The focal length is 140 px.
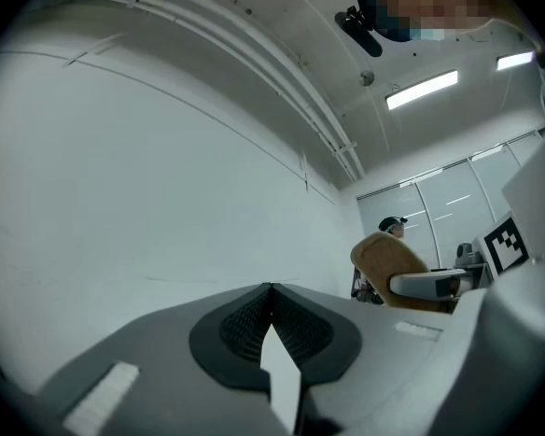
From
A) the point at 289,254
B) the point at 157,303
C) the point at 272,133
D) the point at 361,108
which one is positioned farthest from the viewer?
the point at 361,108

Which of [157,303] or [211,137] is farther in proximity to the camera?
[211,137]

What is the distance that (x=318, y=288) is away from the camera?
1241 mm

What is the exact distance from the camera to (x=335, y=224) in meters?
1.951

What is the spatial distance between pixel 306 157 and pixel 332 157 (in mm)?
1197

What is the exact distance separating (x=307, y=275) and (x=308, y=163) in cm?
143.7

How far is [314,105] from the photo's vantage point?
1.256 meters

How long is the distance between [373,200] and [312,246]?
63.74 inches

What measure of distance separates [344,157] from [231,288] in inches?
85.59

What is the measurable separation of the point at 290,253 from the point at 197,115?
1.203 meters

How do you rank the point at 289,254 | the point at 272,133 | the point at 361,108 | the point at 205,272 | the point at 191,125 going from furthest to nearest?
the point at 361,108 → the point at 272,133 → the point at 289,254 → the point at 191,125 → the point at 205,272

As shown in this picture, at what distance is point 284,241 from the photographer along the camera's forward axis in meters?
1.051

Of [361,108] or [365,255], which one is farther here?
[361,108]

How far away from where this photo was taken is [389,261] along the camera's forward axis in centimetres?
16.1

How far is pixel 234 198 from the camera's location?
831mm

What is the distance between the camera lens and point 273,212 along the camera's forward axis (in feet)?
3.460

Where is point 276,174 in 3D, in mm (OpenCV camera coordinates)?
(38, -388, 1211)

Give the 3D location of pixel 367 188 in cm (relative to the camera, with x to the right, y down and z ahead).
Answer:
(165.4, -52.1, 217.8)

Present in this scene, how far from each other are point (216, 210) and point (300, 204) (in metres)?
0.850

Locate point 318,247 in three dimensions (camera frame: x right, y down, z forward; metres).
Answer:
(0.480, 0.310, 1.411)

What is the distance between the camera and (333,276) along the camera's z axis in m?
1.519

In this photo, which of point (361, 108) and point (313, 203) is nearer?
point (313, 203)

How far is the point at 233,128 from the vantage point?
95.8 centimetres
